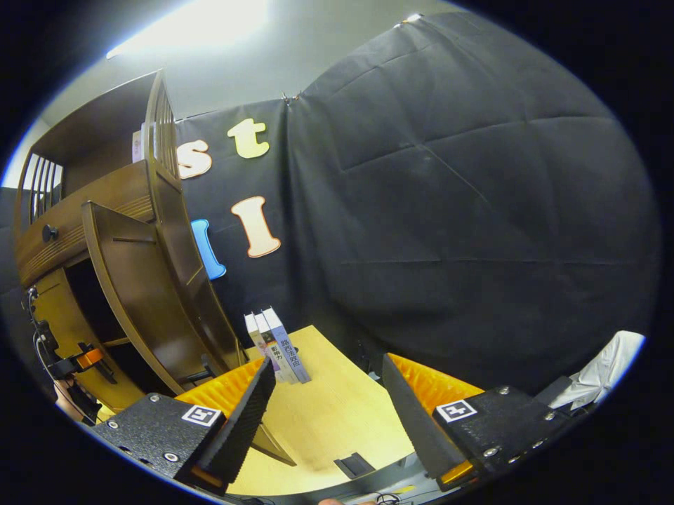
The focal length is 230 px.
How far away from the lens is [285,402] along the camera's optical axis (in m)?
0.451

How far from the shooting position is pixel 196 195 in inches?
35.16

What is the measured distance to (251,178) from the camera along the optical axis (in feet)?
3.302

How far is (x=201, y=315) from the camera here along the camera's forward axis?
1.256 ft

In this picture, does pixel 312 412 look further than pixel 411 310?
No

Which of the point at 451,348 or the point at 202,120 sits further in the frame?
the point at 202,120

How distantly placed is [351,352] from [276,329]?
2.393ft

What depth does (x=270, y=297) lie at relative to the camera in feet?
3.415

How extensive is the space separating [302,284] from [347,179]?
2.032 ft

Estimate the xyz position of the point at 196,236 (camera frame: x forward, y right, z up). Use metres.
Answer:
(0.853, -0.624, 0.088)

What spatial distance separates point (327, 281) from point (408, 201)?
1.858 feet

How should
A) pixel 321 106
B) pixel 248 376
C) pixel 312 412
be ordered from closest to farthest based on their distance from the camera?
pixel 248 376 → pixel 312 412 → pixel 321 106

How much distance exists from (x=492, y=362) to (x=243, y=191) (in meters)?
1.273

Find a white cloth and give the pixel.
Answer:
(602, 368)

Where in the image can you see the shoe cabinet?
(107, 210)

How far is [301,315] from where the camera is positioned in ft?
3.631

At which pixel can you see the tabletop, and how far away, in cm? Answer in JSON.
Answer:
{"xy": [324, 421], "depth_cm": 37.4}

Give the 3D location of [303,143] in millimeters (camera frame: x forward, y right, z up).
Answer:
(954, -154, 599)

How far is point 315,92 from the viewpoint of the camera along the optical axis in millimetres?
814

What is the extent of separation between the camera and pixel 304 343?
77.2 cm
